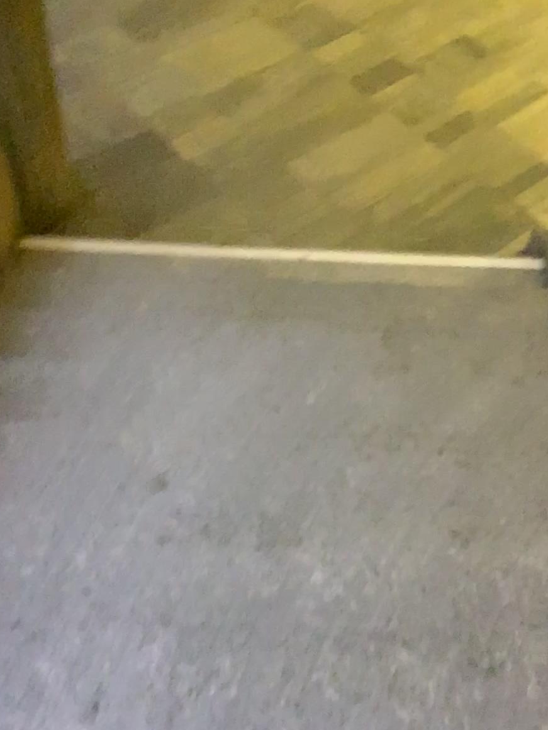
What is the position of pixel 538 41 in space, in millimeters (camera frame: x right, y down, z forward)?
(1315, -1611, 4939)

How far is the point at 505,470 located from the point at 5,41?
2.09 meters

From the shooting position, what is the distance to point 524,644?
1.89 metres

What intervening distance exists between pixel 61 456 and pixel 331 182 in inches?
85.2

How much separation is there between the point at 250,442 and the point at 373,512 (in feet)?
1.40

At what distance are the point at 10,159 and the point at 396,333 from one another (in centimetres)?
148

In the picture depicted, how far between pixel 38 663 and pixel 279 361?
54.3 inches

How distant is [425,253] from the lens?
395 cm

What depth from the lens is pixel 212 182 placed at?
4201 millimetres

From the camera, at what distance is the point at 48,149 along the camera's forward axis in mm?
3616

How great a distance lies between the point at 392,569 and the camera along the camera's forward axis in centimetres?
208

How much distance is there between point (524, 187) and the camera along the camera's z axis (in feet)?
13.9

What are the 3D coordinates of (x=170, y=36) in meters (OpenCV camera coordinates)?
(-0.50, -1.59, 4.86)

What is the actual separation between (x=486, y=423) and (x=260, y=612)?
96 cm

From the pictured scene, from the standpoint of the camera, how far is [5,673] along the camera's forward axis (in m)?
1.77

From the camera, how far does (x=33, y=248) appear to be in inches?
147

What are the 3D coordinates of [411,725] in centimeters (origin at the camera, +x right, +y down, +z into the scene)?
(23, 61, 169)

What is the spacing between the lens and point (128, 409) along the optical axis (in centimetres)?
271
